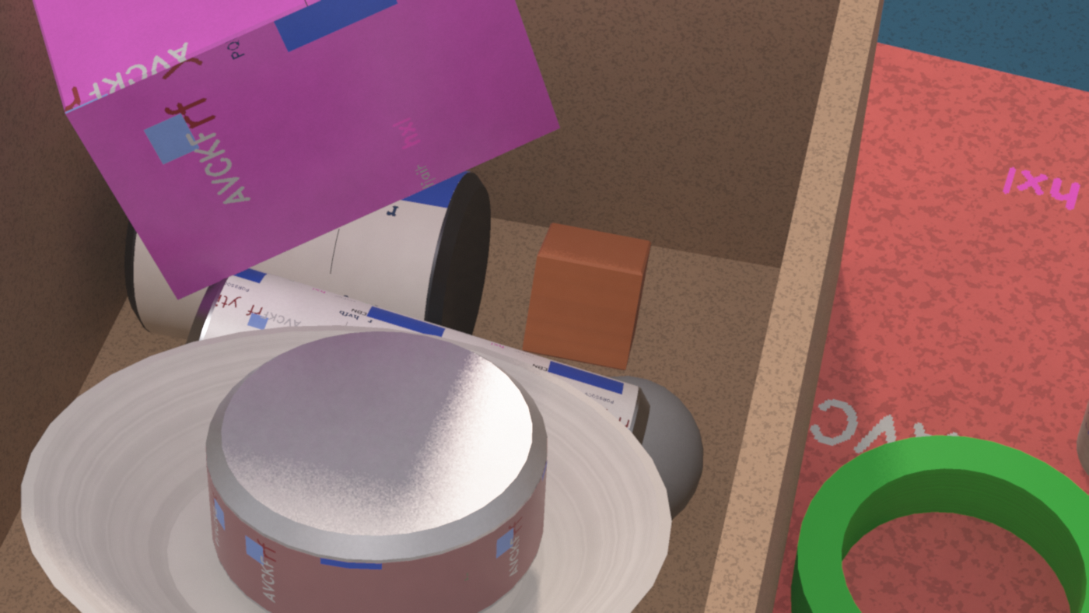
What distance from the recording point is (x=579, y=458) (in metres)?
0.557

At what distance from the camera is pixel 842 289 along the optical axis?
751 millimetres

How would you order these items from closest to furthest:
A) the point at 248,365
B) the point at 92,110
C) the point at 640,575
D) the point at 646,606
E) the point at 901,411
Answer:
the point at 640,575 < the point at 92,110 < the point at 248,365 < the point at 646,606 < the point at 901,411

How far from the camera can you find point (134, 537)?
1.708 feet

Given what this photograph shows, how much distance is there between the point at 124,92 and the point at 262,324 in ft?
0.272

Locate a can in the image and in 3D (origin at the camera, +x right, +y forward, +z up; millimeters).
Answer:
[376, 478], at (-40, 494, -42)

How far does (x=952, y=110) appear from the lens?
81.5 centimetres

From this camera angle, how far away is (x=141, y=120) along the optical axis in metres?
0.549

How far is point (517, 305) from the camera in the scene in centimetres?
74.1

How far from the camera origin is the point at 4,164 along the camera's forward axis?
62.0 centimetres

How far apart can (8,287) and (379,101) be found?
0.483ft

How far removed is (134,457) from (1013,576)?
293mm

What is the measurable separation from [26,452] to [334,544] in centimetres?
23.2

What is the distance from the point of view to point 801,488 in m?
0.690

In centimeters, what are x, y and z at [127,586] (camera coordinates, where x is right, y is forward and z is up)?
(-10.1, 49.8, -6.8)

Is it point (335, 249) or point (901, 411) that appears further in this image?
point (901, 411)

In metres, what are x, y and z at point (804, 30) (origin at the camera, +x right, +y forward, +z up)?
(0.085, 0.669, 0.090)

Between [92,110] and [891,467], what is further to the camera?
[891,467]
